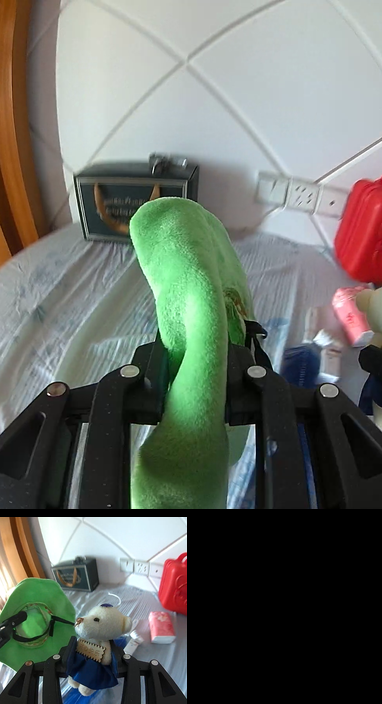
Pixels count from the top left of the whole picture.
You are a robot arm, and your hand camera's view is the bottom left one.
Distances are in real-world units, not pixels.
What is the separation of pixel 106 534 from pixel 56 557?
1.327 feet

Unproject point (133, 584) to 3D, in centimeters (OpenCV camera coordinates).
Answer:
(23.9, -15.7, 52.5)

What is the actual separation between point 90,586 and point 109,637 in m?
0.470

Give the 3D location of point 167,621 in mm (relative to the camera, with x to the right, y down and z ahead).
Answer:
(274, 36, 272)

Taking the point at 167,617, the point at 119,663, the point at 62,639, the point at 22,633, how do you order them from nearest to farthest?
the point at 119,663 < the point at 22,633 < the point at 62,639 < the point at 167,617

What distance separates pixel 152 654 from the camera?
9.99 inches

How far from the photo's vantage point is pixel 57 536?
463mm

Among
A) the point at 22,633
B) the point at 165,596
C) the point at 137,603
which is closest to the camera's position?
the point at 22,633

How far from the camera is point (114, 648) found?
0.287 ft

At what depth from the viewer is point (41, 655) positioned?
6.29 inches

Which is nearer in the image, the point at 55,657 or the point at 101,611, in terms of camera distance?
the point at 55,657

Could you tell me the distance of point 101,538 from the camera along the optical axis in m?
0.408

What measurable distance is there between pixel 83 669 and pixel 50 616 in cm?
13.4

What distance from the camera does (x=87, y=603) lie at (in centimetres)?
48.8

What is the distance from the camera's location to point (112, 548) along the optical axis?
0.429m

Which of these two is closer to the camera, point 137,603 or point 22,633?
point 22,633

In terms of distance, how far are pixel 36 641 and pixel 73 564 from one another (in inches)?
17.18

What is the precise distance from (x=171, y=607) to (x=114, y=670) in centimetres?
43.5

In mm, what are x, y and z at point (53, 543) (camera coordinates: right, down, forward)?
(-280, -481, 514)

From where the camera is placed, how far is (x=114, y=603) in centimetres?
45.9

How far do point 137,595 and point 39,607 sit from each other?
479mm

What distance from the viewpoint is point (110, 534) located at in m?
0.373

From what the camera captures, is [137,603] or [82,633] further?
[137,603]
